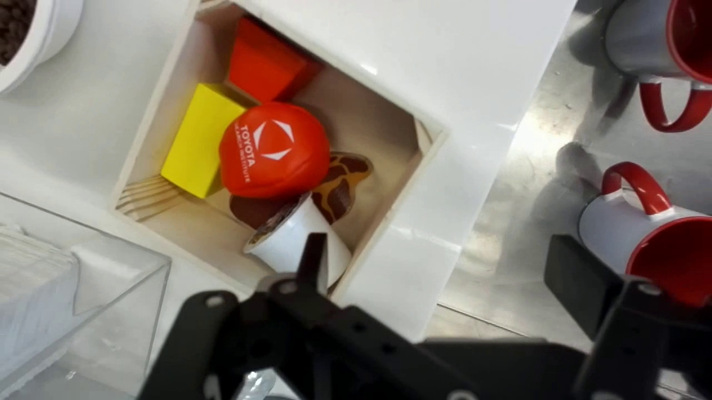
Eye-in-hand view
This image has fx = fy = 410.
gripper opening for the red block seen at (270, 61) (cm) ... 4.4
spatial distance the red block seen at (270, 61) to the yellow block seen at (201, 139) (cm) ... 6.3
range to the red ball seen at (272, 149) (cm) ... 21.9
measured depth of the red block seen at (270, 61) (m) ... 0.234
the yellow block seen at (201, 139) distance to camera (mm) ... 245
